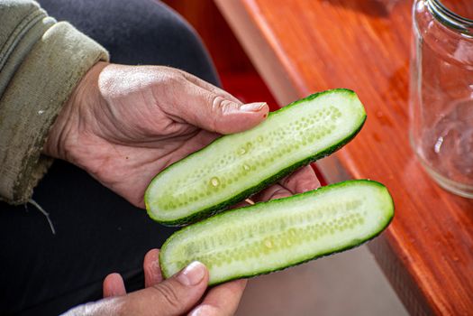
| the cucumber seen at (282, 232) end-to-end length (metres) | 0.137 |
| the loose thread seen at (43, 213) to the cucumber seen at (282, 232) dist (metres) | 0.166 |
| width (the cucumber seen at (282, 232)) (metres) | 0.038 |
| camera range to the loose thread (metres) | 0.592 |
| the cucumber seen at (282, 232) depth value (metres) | 0.523 |
